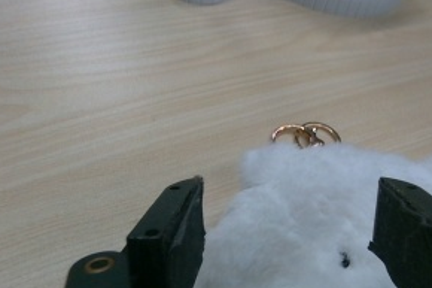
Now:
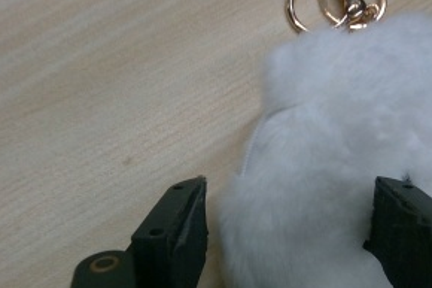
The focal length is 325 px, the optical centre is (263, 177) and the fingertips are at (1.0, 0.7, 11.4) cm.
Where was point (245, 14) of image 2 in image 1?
[240, 141]
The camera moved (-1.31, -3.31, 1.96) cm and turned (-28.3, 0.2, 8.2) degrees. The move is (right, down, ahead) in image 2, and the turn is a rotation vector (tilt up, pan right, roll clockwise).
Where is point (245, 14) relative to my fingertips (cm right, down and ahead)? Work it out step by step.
In image 1: (240, 141)
Lens distortion: small
Without the rotation = (240, 141) rotated by (28.3, -0.2, -8.2) degrees = (215, -42)
Disparity in y = -42 − 14 = -56 px
Pixels from centre = -42 − 177 = -219 px
Depth = (focal length × move down − pixels from centre × move ahead) ÷ disparity = (325 × (-3.31) − (-219) × 1.96) ÷ (-56) = (-1075.75 − (-429.24)) ÷ (-56) = -646.51 ÷ (-56) = 11.5 cm
Right of the camera = (x − centre x) × depth ÷ focal length = (245 − 263) × 11.5 ÷ 325 = -0.6 cm
Down from the camera = (y − centre y) × depth ÷ focal length = (14 − 177) × 11.5 ÷ 325 = -5.8 cm
Offset = (right, down, depth) − fingertips = (-0.6, -5.8, 11.5) − (1.0, 0.7, 11.4) = (-1.6, -6.5, 0.1) cm
Between the fingers? no
